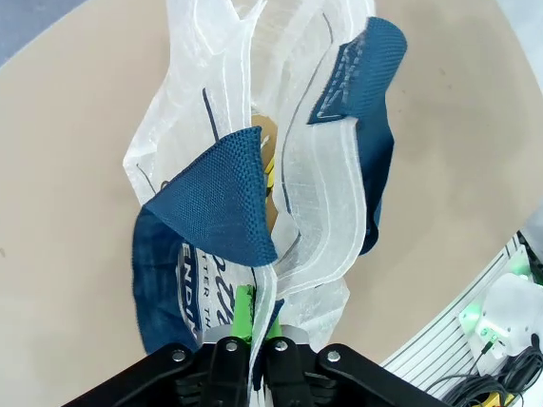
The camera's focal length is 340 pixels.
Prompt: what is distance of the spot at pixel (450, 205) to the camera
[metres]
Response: 0.439 m

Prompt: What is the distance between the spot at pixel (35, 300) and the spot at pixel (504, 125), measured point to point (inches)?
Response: 28.1 in

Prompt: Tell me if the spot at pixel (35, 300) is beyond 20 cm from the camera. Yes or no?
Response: yes

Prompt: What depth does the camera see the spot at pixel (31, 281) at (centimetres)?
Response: 33.0 cm

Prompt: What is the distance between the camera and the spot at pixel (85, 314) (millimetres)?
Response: 346 mm

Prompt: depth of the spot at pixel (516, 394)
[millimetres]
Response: 637 mm

